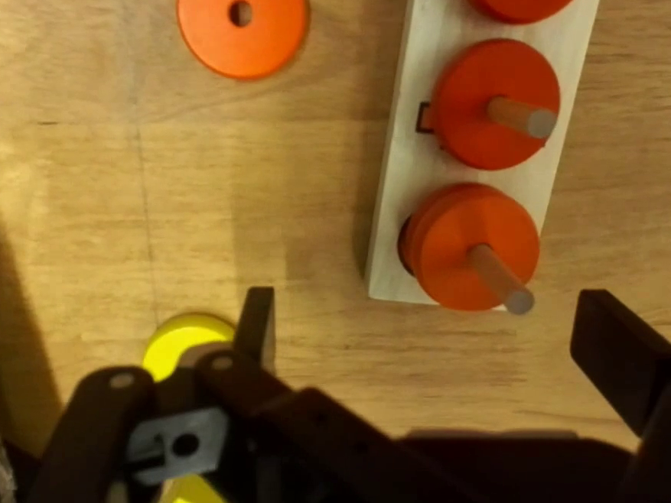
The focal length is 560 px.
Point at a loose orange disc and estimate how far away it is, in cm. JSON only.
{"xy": [211, 24], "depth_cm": 16.4}
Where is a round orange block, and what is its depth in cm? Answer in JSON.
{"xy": [445, 258], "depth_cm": 16.8}
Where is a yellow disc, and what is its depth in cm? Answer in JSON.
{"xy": [182, 337], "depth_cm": 19.6}
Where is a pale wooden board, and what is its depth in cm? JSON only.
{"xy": [393, 253], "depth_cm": 18.8}
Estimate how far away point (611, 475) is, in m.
0.087
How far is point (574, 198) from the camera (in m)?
0.194
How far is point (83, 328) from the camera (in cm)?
20.3
